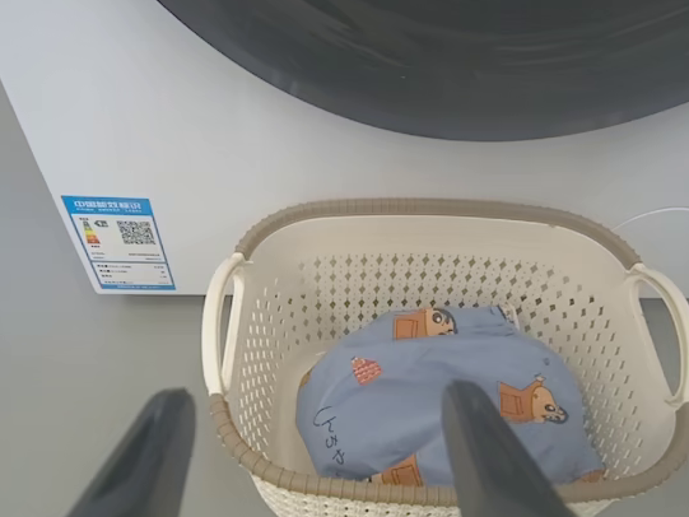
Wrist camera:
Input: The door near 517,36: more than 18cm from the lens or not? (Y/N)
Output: Y
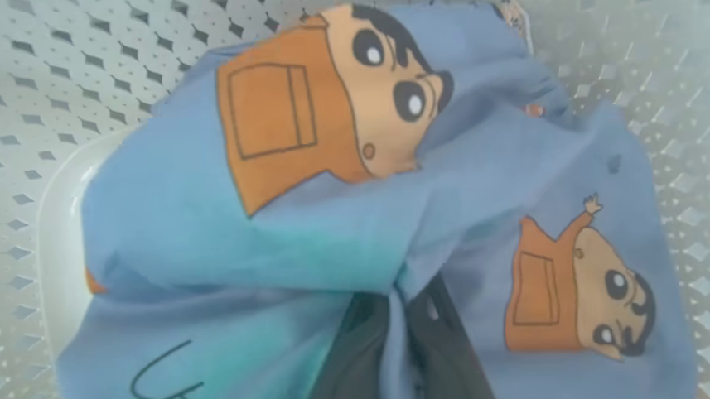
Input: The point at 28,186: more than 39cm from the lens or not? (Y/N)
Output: N
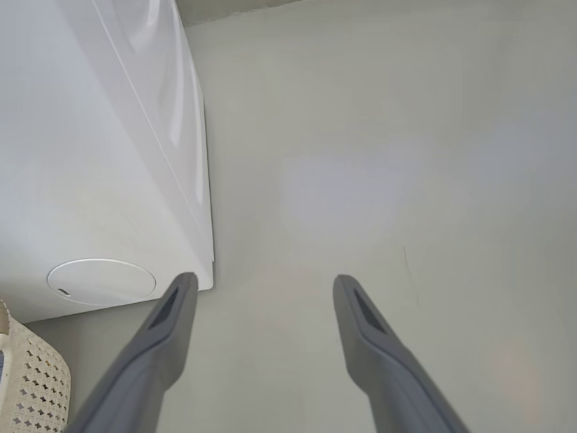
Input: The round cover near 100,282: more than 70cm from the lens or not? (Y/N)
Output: N
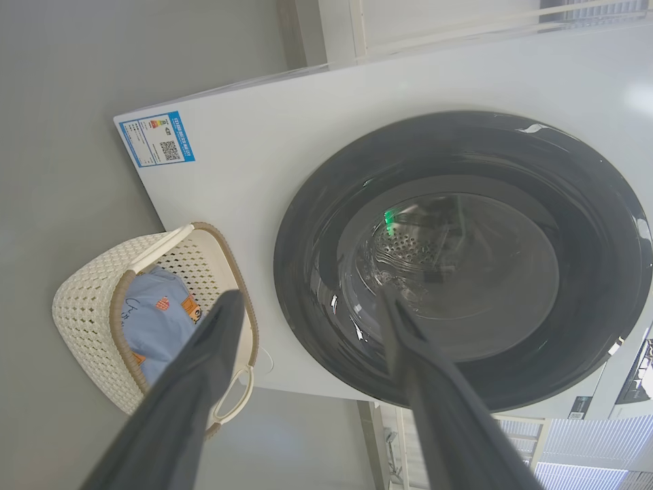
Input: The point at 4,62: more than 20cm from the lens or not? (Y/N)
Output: Y
